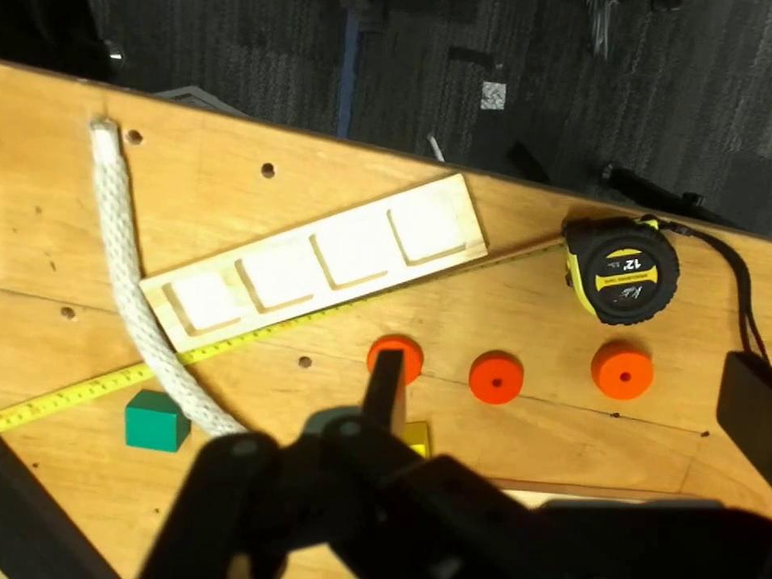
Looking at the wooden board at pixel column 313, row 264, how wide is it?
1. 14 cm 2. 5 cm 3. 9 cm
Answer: 2
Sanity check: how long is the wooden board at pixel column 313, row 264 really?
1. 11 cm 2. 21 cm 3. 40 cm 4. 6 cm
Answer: 2
